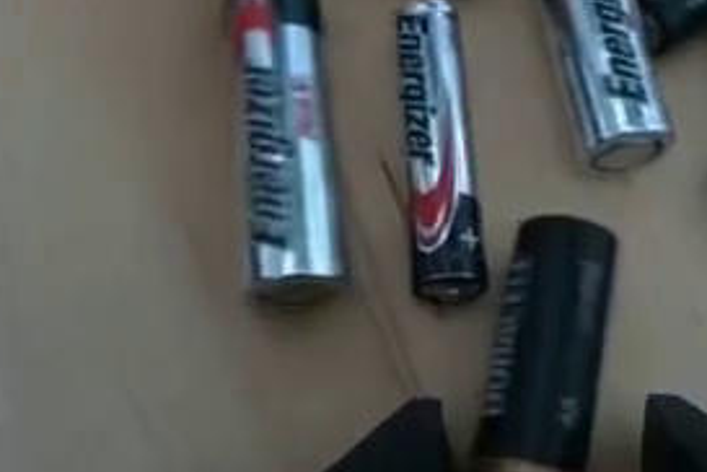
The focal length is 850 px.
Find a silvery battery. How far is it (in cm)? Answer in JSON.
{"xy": [291, 180], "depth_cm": 10.7}
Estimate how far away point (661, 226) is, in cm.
12.2
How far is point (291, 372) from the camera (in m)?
0.109
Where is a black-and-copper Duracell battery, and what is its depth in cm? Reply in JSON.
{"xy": [532, 442], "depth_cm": 10.1}
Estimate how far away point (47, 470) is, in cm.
10.2
